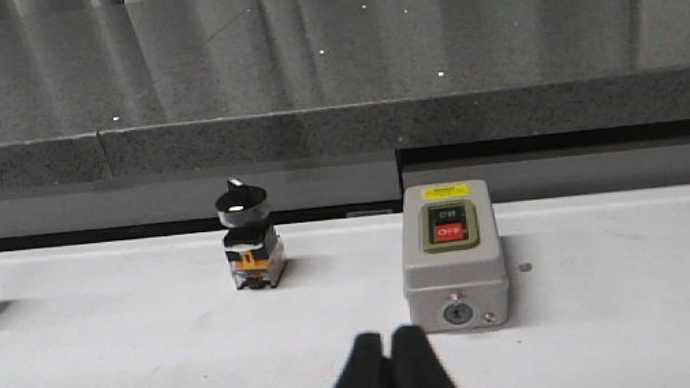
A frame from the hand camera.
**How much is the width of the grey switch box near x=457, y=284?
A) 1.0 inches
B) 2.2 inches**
B)

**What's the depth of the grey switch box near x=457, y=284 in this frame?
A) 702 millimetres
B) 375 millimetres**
B)

